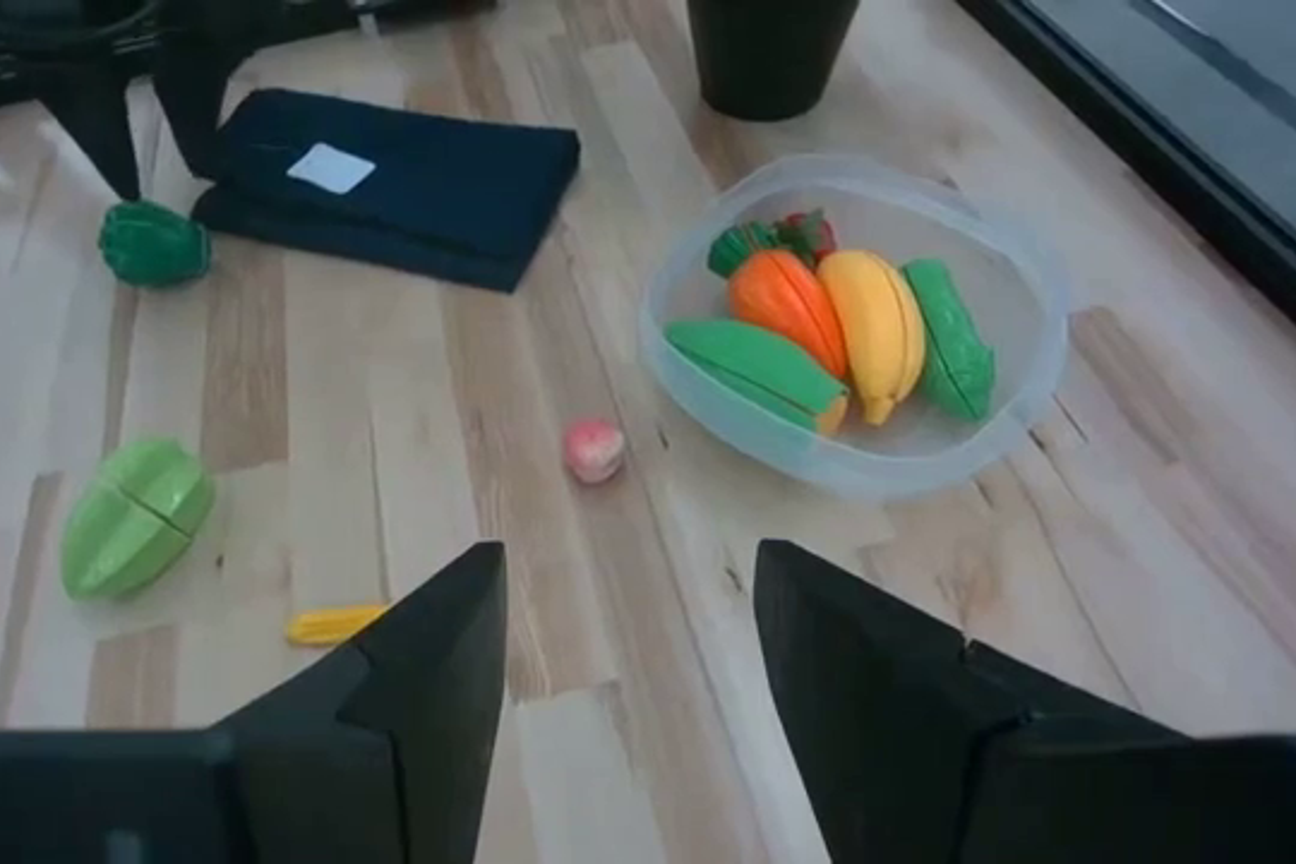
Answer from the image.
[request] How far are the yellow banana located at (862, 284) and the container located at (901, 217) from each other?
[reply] 0.062m
